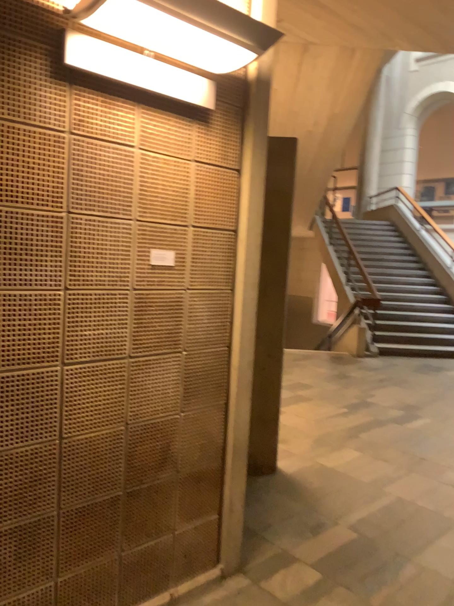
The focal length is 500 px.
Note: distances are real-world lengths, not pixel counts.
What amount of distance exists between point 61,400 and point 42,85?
1.01 m

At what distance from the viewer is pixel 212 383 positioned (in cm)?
216

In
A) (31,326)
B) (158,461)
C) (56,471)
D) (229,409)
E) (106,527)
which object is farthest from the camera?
(229,409)

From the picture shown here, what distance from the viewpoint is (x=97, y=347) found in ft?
5.77

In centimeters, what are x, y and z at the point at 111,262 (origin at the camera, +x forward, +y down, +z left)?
(176, -13, 41)

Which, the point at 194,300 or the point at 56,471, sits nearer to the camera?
the point at 56,471

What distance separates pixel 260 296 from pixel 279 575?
5.24 ft

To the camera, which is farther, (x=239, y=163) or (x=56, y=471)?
(x=239, y=163)

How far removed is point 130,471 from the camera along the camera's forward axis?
1.91 meters

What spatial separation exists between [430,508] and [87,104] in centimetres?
296

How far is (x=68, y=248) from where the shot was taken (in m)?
1.65

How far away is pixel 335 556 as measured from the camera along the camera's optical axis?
2.52m

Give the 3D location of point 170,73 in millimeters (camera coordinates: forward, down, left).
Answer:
(1782, -807, 205)

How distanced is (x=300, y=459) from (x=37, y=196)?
9.41 feet

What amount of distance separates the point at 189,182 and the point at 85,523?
1319mm

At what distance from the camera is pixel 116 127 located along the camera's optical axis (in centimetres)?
173

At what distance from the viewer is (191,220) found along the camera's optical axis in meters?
1.98

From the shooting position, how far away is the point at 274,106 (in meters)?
4.79

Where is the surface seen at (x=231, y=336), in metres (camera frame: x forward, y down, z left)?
(2.19, 0.15, -0.02)

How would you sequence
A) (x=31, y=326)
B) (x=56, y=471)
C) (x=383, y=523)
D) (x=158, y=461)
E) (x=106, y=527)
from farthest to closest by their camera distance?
(x=383, y=523)
(x=158, y=461)
(x=106, y=527)
(x=56, y=471)
(x=31, y=326)

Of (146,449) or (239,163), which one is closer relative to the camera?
(146,449)

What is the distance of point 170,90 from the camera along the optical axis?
5.89 ft

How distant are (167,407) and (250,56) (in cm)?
133
